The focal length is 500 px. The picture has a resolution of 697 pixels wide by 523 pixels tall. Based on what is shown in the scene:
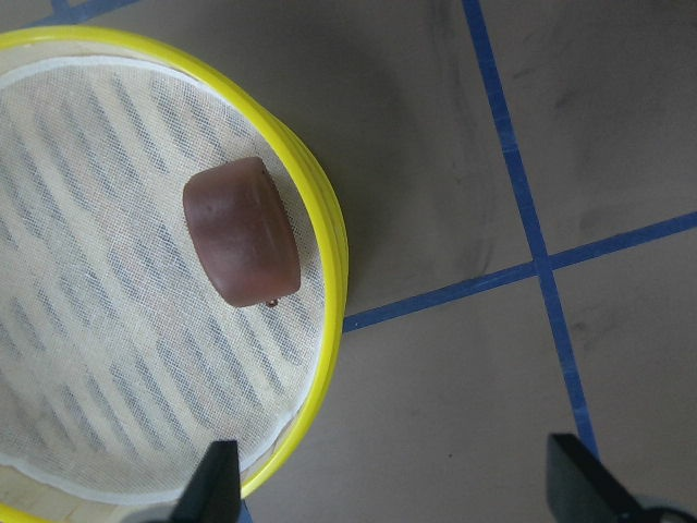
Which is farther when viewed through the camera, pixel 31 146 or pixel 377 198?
pixel 377 198

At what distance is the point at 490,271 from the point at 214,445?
0.228m

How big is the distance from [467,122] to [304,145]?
0.335 feet

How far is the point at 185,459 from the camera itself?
0.245 m

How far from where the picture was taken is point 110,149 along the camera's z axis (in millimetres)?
232

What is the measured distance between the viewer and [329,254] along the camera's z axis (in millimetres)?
204

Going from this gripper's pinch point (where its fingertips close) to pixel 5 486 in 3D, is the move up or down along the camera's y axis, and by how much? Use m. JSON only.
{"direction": "down", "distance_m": 0.042}

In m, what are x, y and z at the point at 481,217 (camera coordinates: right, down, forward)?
(0.081, -0.026, 0.320)

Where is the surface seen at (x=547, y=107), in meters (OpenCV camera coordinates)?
(0.118, -0.093, 0.309)

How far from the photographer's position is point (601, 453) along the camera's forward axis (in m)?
0.340

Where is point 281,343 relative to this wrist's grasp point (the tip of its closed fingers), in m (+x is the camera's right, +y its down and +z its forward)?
(-0.046, -0.019, 0.082)

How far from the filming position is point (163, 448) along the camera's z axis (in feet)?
0.809

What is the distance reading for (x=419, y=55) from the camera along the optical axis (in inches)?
12.08

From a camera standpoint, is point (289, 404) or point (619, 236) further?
point (619, 236)

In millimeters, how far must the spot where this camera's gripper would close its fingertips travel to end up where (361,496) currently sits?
216

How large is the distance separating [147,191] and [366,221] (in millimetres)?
136

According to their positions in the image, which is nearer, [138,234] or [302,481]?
[138,234]

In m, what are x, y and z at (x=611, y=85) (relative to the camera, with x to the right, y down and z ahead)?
(0.157, -0.106, 0.307)

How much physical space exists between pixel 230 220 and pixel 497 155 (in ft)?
0.606

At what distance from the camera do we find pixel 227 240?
204 millimetres

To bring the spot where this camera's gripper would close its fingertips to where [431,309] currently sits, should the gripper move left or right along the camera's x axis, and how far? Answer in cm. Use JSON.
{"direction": "right", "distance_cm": 3.9}

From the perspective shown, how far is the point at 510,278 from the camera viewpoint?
325 millimetres

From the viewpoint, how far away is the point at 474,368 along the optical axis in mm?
334

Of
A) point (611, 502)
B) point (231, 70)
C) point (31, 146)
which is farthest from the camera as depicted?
point (231, 70)

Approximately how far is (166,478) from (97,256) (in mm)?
112

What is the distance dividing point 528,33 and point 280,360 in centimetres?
24.1

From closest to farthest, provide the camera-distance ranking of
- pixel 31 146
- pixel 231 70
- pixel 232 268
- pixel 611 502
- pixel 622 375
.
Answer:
pixel 611 502, pixel 232 268, pixel 31 146, pixel 231 70, pixel 622 375
